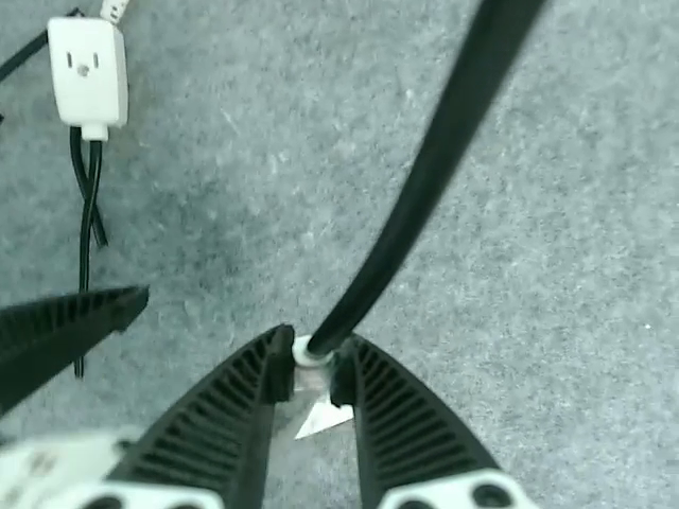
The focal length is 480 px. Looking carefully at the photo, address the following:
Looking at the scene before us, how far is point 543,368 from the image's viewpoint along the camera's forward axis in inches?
8.76

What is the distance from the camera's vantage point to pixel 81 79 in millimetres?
231

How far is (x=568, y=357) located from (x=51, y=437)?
283 mm

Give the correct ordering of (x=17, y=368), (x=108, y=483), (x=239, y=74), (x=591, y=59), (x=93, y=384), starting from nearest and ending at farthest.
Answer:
(x=108, y=483)
(x=17, y=368)
(x=591, y=59)
(x=239, y=74)
(x=93, y=384)

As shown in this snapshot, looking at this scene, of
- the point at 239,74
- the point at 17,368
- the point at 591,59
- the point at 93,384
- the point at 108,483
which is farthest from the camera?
the point at 93,384

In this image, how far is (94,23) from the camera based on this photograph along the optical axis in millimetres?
235

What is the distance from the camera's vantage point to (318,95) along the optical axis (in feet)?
0.770

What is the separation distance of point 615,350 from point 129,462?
0.679ft

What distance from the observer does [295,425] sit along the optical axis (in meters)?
0.246

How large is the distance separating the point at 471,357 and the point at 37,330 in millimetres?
176

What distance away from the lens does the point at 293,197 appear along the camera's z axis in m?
0.240

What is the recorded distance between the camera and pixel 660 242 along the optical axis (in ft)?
0.688

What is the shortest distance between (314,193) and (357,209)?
23 mm

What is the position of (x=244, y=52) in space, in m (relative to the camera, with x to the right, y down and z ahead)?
(-0.053, -0.101, 0.240)

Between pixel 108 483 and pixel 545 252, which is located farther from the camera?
pixel 545 252

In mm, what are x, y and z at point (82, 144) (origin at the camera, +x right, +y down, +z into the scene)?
(-144, -60, 259)

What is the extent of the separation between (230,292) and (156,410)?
0.079 meters

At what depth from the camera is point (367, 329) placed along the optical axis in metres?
0.237

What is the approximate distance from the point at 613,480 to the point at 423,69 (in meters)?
0.209

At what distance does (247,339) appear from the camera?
0.249m

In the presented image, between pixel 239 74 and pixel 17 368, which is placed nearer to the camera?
pixel 17 368

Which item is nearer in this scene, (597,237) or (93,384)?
(597,237)

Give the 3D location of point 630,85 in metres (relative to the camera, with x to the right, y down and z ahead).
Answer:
(0.122, -0.074, 0.209)
